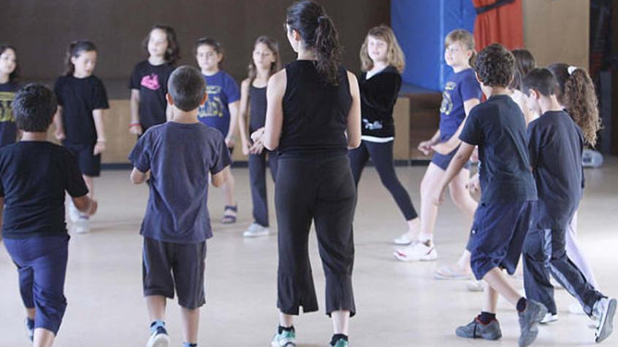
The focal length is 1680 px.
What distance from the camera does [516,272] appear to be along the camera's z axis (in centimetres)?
914

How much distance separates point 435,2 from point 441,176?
8.99m

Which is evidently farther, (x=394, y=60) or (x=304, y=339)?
(x=394, y=60)

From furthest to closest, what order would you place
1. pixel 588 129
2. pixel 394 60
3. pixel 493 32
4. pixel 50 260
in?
pixel 493 32, pixel 394 60, pixel 588 129, pixel 50 260

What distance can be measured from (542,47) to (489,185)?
29.6 feet

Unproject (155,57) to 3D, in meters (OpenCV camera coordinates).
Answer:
(-1.04, -0.79, 11.41)

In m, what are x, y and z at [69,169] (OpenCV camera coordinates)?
(-0.88, -0.01, 6.17)

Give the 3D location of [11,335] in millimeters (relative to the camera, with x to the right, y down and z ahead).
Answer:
(-1273, 695, 7203)

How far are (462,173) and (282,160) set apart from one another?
3184mm

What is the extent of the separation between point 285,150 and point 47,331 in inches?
44.0

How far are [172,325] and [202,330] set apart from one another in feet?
0.62

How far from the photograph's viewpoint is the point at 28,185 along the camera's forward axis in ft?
20.0

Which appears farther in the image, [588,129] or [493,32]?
[493,32]

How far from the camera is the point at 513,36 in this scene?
15.9 meters

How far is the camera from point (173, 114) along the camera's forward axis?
6.55 metres

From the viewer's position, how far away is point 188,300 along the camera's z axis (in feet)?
21.1

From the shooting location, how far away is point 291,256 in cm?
654

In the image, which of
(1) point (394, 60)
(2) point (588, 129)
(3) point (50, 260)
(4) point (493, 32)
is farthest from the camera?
(4) point (493, 32)

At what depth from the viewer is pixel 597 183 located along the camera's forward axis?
14.7m

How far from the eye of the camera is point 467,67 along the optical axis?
29.8 feet

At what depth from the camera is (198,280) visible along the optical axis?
649 centimetres

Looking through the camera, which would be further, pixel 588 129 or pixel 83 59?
pixel 83 59

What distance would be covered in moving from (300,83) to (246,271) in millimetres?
3063
